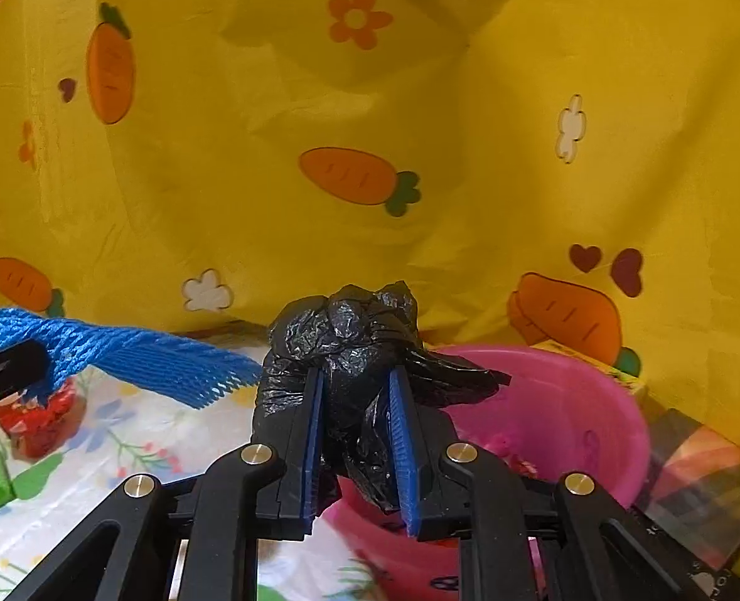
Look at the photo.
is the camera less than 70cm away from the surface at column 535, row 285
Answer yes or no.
Yes.
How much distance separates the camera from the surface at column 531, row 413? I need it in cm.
33.1cm.
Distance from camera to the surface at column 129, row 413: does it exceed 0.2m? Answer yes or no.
Yes.
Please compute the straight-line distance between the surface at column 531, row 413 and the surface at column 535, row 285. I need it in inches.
6.2in.
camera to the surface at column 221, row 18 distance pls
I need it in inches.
16.1in.
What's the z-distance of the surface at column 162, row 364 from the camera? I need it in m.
0.177m.
